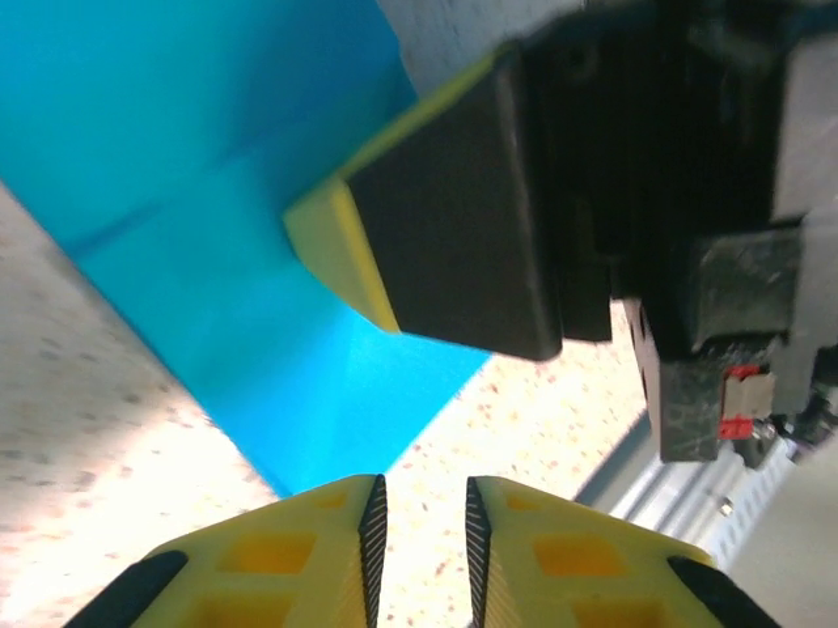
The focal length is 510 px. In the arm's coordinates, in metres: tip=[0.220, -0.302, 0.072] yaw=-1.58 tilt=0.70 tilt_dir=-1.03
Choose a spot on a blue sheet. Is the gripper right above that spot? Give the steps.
Blue sheet: pixel (164, 124)
Going straight down, the gripper lands at: (301, 414)
Offset right in the image ≈ -0.032 m
Offset up in the image ≈ 0.074 m
Image right, in the arm's axes = (cos(yaw), sin(yaw)) = (cos(-1.58), sin(-1.58)) = (-0.009, -1.000)
Image up, in the arm's axes = (-sin(yaw), cos(yaw)) = (1.000, -0.009)
Move = offset right × image right + offset up × image up = -0.032 × (-0.009, -1.000) + 0.074 × (1.000, -0.009) = (0.074, 0.031) m
Target = tip + move = (0.220, -0.302) + (0.074, 0.031) = (0.294, -0.271) m
Length of the move = √(0.074² + 0.031²) = 0.080 m
Lined up (within 0.02 m)? 0.080 ≥ 0.02, so no
